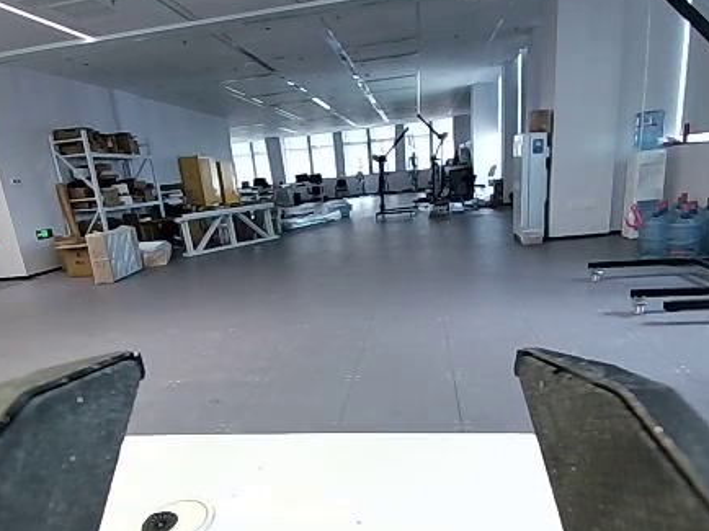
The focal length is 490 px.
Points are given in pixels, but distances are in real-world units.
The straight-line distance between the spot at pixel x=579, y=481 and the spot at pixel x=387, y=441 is 39.2 centimeters.
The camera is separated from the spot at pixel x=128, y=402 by 8.7 centimeters.
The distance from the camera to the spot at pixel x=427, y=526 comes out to 33.7 centimeters.
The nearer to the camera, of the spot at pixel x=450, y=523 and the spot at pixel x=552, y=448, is the spot at pixel x=552, y=448.
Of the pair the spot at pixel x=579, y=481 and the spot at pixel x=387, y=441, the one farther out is the spot at pixel x=387, y=441.
